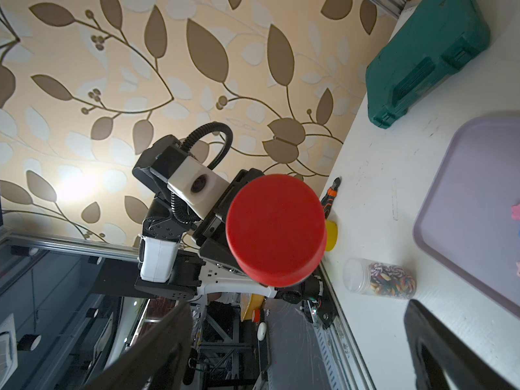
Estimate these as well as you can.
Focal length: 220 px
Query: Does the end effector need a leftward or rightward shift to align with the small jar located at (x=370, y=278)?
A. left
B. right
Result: B
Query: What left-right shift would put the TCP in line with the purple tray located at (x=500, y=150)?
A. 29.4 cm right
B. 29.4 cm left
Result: A
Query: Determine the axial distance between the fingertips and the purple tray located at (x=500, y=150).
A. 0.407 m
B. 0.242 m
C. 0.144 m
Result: B
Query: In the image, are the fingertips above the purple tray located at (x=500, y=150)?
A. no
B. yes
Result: A
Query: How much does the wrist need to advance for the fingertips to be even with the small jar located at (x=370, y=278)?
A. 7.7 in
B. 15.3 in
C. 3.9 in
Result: A
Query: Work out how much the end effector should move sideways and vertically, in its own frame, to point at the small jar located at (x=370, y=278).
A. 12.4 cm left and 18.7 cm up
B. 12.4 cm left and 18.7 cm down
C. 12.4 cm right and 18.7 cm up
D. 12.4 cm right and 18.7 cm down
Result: D
